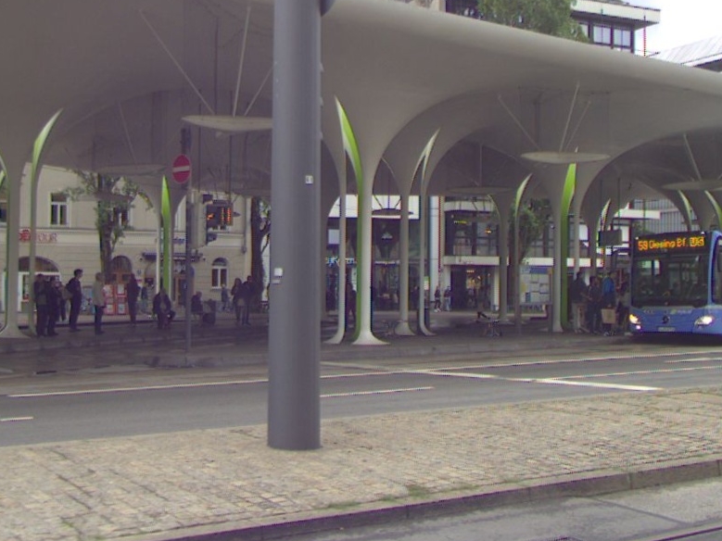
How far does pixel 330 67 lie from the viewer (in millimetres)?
20993

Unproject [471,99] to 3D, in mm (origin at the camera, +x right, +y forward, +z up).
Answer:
(3098, 27255, 4785)

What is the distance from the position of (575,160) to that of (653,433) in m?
23.5

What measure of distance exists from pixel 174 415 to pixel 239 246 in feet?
160

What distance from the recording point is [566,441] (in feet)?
25.0

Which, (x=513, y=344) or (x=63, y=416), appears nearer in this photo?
(x=63, y=416)

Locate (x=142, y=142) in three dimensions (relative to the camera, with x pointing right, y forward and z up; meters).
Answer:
(-9.56, 38.76, 5.38)

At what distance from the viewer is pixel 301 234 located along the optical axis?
7104 millimetres

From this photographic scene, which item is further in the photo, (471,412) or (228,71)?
(228,71)

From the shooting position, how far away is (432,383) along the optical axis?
1274 cm

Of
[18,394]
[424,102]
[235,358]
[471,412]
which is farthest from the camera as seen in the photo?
[424,102]

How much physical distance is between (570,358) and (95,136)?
82.4 feet

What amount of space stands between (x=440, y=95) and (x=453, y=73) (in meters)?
4.58

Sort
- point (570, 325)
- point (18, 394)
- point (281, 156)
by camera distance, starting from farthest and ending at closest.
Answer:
point (570, 325) → point (18, 394) → point (281, 156)

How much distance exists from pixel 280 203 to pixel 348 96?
1519cm

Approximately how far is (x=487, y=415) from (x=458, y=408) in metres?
0.47

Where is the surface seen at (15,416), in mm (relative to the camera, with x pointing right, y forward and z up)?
(-3450, 8737, -1405)

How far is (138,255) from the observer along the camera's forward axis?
54334 mm

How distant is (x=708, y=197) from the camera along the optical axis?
3824cm

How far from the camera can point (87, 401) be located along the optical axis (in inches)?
409

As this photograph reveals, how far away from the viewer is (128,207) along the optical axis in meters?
54.1

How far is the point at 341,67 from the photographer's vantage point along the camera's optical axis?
68.7ft

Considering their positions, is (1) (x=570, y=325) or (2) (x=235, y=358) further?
(1) (x=570, y=325)
